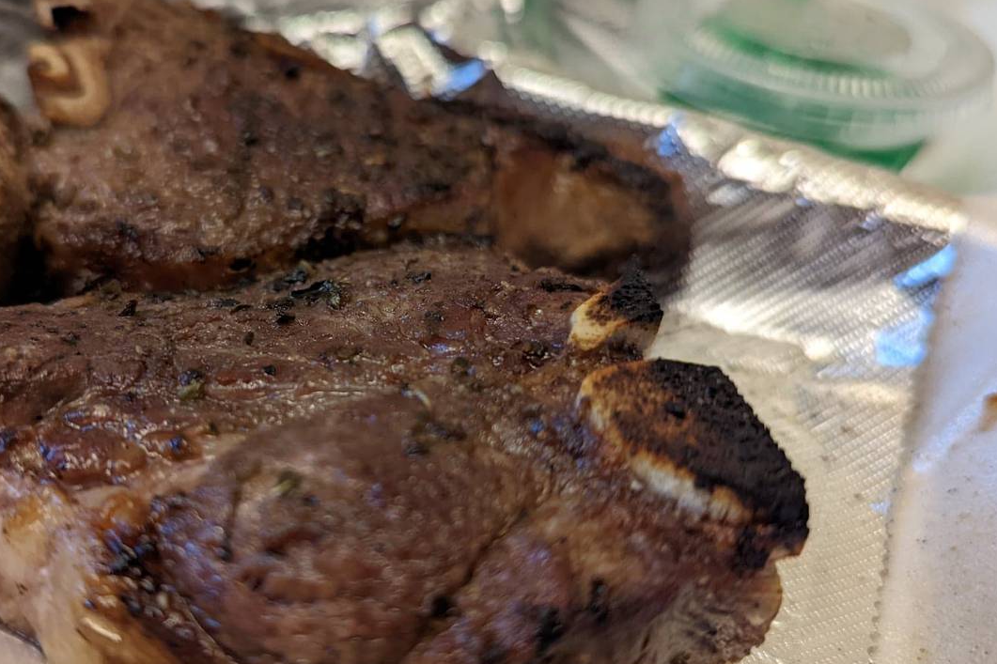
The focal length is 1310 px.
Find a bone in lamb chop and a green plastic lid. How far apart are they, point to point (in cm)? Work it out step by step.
Bone in lamb chop: pixel (331, 507), depth ≈ 12.5 cm
Green plastic lid: pixel (813, 57), depth ≈ 22.4 cm
Difference across the image ≈ 10.3 cm
Depth difference = 22.4 − 12.5 = 9.9 cm
Total distance = √(difference across the image² + depth difference²) = √(10.3² + 9.9²) = 14.3 cm
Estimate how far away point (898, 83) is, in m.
0.217
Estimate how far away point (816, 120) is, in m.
0.219
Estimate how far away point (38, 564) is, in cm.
13.3
